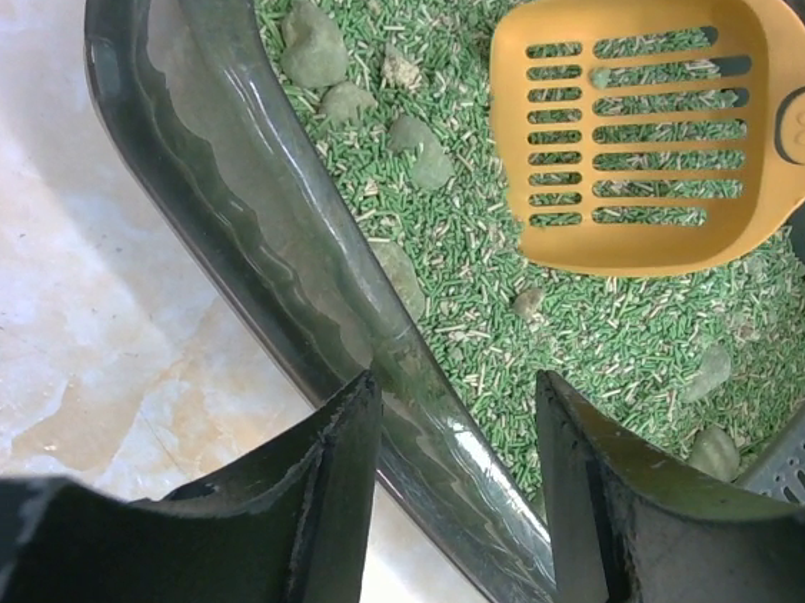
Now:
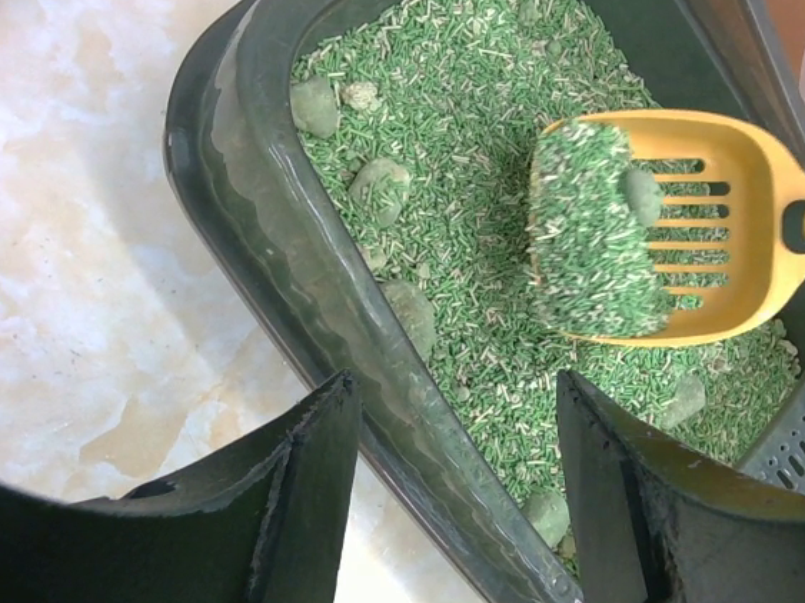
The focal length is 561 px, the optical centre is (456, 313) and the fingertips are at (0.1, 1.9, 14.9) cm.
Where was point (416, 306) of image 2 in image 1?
[407, 274]
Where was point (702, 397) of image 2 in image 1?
[728, 369]
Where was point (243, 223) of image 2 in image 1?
[197, 170]
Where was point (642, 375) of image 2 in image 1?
[666, 345]
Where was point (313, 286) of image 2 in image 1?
[291, 254]
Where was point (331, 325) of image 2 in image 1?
[317, 304]
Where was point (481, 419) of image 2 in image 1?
[483, 395]
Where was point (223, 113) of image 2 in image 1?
[160, 18]
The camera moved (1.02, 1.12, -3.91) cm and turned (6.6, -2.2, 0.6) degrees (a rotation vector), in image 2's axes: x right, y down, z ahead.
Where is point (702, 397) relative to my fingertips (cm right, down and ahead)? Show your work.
Same point in image 1: (728, 369)
Lens distortion: small
Without the rotation = (728, 369) rotated by (-6.6, 2.2, -0.6) degrees = (761, 434)
Shift in x = 761 − 702 = 59 px
Pixels from centre = 761 − 456 = 305 px
Depth = (focal length × move right − pixels from centre × move ahead) ÷ shift = (561 × 1.02 − 305 × (-3.91)) ÷ 59 = (572.22 − (-1192.55)) ÷ 59 = 1764.77 ÷ 59 = 29.9 cm
Right of the camera = (x − centre x) × depth ÷ focal length = (702 − 456) × 29.9 ÷ 561 = 13.1 cm
Down from the camera = (y − centre y) × depth ÷ focal length = (397 − 313) × 29.9 ÷ 561 = 4.5 cm
From the fingertips = (right, down, depth) − fingertips = (13.1, 4.5, 29.9) − (0.1, 1.9, 14.9) = (13.0, 2.6, 15.0) cm
Between the fingers? no
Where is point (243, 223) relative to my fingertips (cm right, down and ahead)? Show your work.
Same point in image 1: (197, 170)
Lens distortion: small
Without the rotation = (197, 170) rotated by (-6.6, 2.2, -0.6) degrees = (227, 241)
Shift in y = 241 − 223 = 18 px
Pixels from centre = 241 − 313 = -72 px
Depth = (focal length × move down − pixels from centre × move ahead) ÷ shift = (561 × 1.12 − (-72) × (-3.91)) ÷ 18 = (628.32 − 281.52) ÷ 18 = 346.8 ÷ 18 = 19.3 cm
Right of the camera = (x − centre x) × depth ÷ focal length = (243 − 456) × 19.3 ÷ 561 = -7.3 cm
Down from the camera = (y − centre y) × depth ÷ focal length = (223 − 313) × 19.3 ÷ 561 = -3.1 cm
From the fingertips = (right, down, depth) − fingertips = (-7.3, -3.1, 19.3) − (0.1, 1.9, 14.9) = (-7.4, -5.0, 4.4) cm
Between the fingers? no
